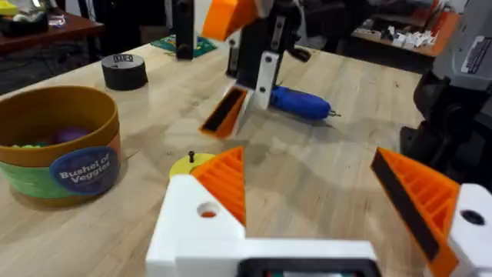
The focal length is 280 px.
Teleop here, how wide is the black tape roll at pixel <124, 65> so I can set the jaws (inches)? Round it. 3
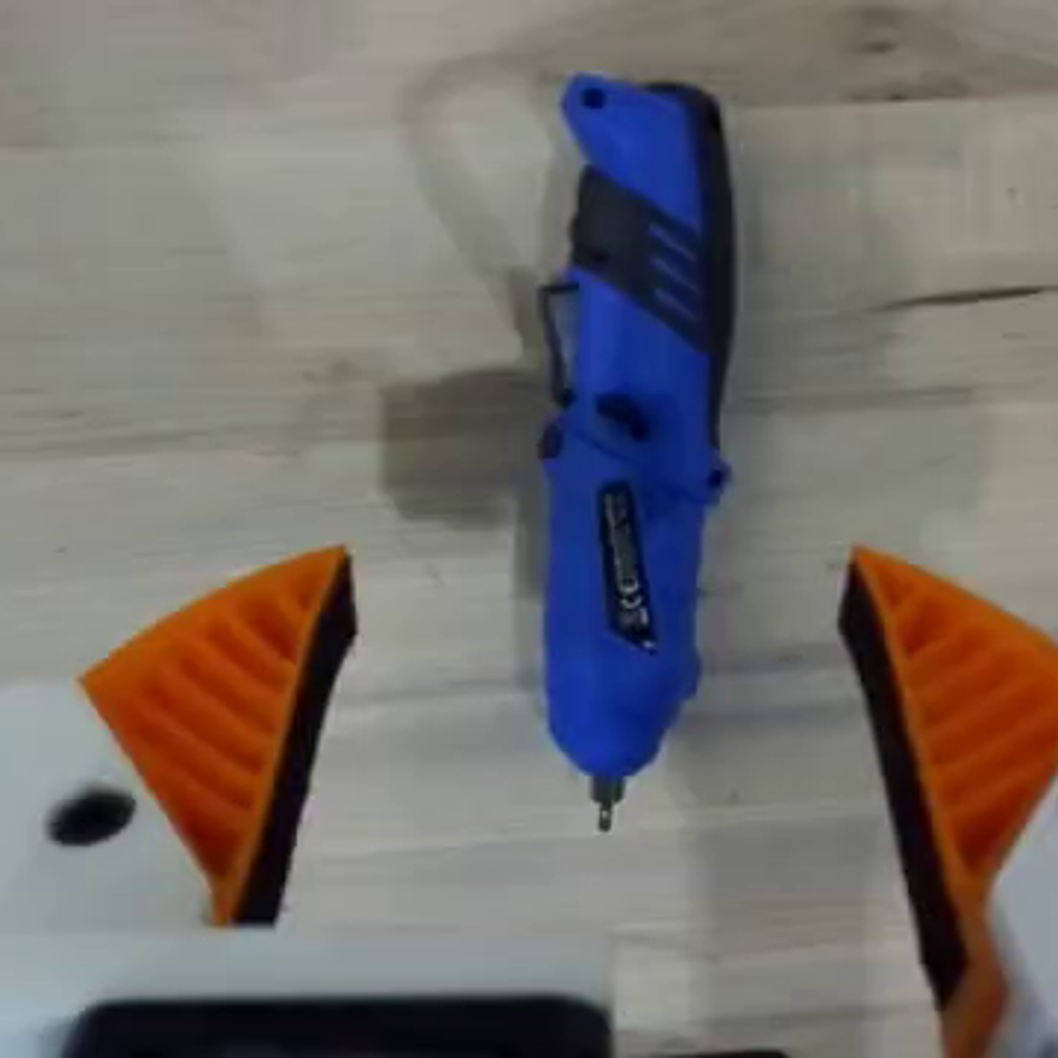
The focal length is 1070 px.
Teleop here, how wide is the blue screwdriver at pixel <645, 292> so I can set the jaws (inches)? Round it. 2
